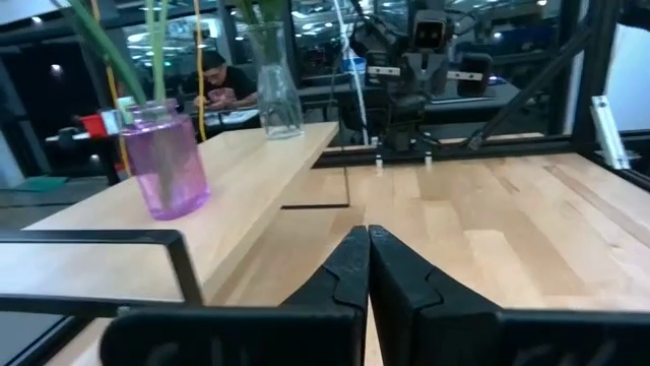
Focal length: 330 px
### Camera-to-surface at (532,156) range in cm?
68.6 cm

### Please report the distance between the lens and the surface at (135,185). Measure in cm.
32.6 cm

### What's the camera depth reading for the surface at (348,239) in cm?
9.6 cm

